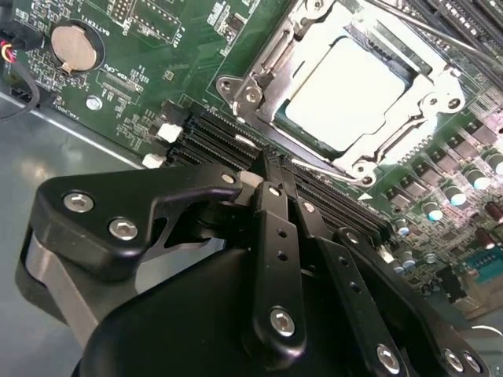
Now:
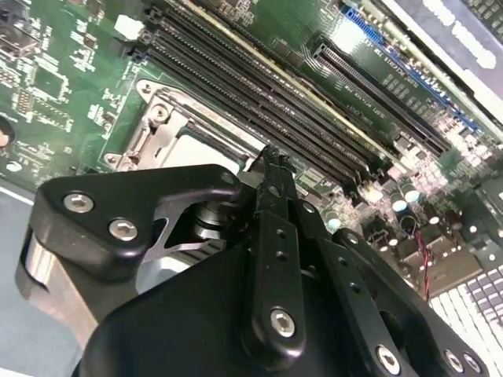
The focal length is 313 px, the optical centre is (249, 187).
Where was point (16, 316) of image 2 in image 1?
hidden
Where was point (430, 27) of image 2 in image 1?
out of view
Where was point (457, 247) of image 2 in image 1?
out of view
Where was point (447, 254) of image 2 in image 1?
out of view
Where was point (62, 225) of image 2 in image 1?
on the gripper
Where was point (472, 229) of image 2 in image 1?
out of view
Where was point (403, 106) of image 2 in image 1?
out of view
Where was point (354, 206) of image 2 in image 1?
out of view
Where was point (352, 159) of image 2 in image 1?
out of view
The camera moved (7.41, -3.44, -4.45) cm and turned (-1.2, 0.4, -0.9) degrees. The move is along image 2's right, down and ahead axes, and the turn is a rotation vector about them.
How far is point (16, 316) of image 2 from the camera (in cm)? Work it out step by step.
In image 1: hidden, so can't triangulate
Depth: about 29.2 cm
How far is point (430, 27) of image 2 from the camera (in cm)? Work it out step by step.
In image 1: out of view, so can't triangulate
Depth: about 7.6 cm
